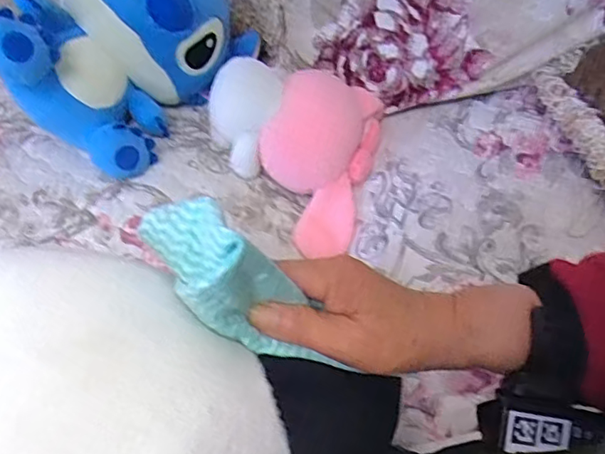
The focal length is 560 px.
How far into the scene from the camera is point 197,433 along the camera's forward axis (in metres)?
0.245

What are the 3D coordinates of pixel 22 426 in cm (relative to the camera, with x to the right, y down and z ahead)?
(-10.8, 7.7, 21.6)

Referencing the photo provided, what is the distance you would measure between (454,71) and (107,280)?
0.603m

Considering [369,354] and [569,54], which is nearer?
[369,354]

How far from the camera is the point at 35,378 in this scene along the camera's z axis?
229mm

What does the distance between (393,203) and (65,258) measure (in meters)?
0.484

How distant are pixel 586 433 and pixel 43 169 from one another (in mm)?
644

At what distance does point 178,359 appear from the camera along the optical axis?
10.25 inches

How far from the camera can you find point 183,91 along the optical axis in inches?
28.78

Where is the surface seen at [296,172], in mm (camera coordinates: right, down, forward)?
(-8, -71, 728)

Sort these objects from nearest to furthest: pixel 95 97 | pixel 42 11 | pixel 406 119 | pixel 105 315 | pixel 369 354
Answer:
pixel 105 315 < pixel 369 354 < pixel 42 11 < pixel 95 97 < pixel 406 119

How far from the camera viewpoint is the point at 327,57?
777 mm

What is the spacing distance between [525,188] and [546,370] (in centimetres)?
40.9

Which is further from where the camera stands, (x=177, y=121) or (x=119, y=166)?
(x=177, y=121)

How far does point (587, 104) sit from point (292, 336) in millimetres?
557

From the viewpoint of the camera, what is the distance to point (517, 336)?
307mm

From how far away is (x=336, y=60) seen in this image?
77.4 centimetres

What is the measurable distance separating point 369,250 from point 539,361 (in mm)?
371

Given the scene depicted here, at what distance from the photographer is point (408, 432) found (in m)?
0.581

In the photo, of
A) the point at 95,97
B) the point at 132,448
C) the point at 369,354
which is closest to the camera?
the point at 132,448

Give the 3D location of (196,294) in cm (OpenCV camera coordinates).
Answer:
(-5.2, 3.3, 27.2)

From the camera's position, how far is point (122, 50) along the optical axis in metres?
0.677
